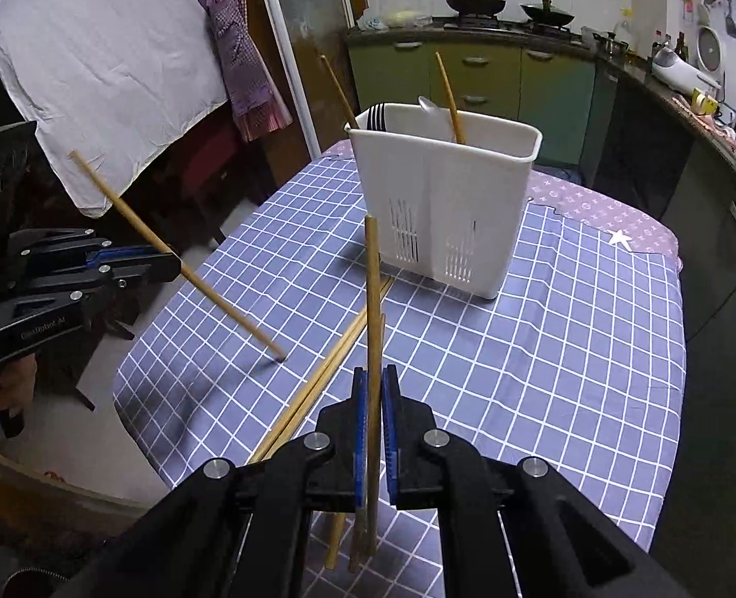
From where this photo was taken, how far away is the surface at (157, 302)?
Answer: 1.43 m
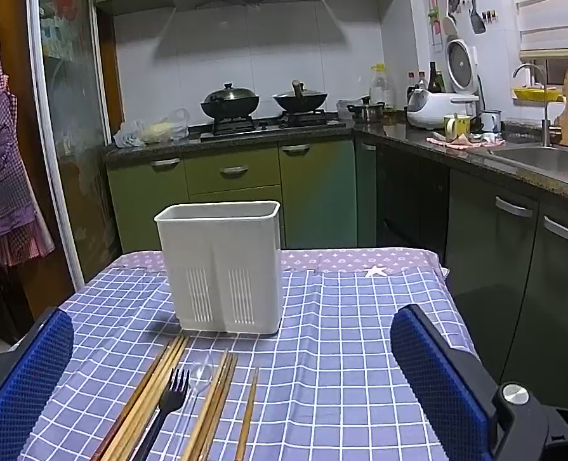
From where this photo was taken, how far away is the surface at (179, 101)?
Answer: 2.25 m
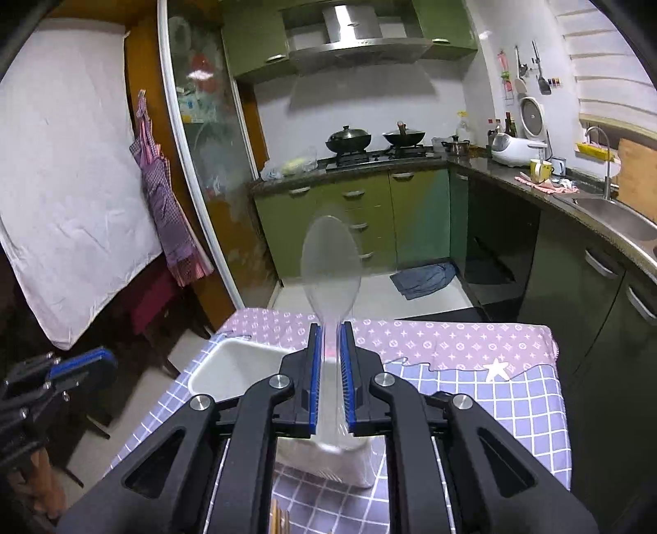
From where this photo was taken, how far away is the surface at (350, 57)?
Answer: 1.29 m
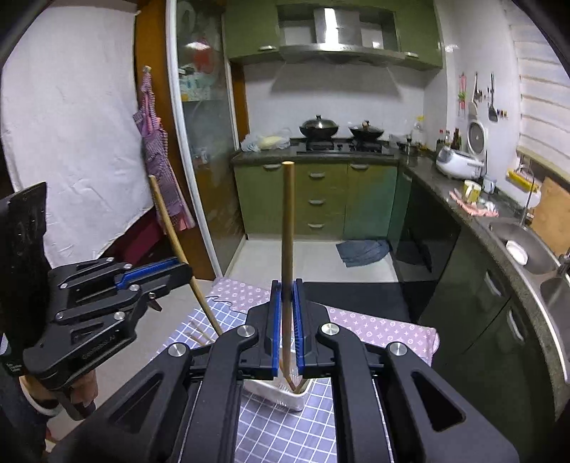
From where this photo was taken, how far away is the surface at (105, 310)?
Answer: 0.10 m
